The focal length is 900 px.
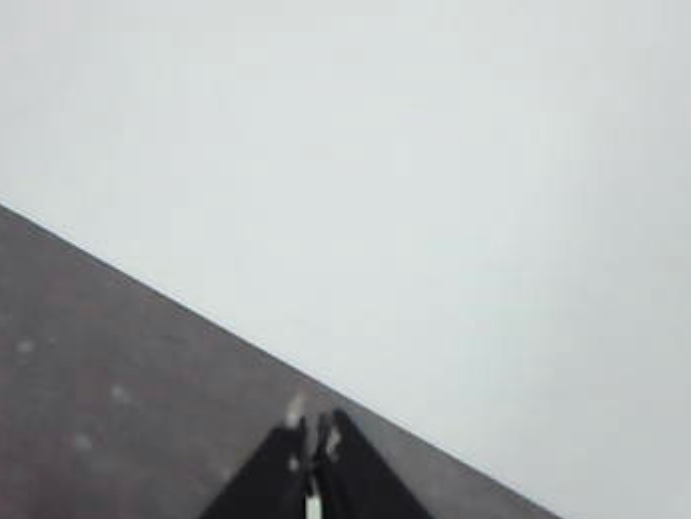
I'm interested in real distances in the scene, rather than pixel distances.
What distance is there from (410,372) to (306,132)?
244 mm

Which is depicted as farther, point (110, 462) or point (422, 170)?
point (422, 170)

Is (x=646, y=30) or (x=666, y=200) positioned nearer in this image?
(x=646, y=30)

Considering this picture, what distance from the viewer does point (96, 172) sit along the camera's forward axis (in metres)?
0.724

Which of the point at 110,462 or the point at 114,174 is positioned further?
the point at 114,174

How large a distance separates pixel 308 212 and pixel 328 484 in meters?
0.664

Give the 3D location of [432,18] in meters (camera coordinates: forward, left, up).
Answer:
(0.729, -0.070, 0.195)

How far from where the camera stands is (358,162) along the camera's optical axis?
2.474 ft

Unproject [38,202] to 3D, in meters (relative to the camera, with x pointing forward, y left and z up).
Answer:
(0.726, 0.248, 0.046)

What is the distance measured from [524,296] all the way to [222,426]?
0.324 meters

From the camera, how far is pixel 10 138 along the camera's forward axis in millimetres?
704

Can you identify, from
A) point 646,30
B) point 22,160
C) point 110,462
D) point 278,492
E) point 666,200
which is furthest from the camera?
point 666,200

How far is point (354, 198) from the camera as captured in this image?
76.4 cm

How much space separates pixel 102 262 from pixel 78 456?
0.933 ft

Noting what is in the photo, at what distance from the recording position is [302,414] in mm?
718

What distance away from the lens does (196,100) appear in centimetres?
71.6

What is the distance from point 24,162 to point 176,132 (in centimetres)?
12.2

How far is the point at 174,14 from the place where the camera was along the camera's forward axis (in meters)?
0.691

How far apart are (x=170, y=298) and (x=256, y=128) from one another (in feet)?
0.538

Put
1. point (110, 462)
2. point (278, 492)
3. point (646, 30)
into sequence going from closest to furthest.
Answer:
point (278, 492), point (110, 462), point (646, 30)

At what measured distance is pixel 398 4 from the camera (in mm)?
721

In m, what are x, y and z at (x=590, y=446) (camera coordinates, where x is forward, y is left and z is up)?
(0.888, -0.234, -0.179)

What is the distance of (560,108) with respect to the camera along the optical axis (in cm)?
77.1
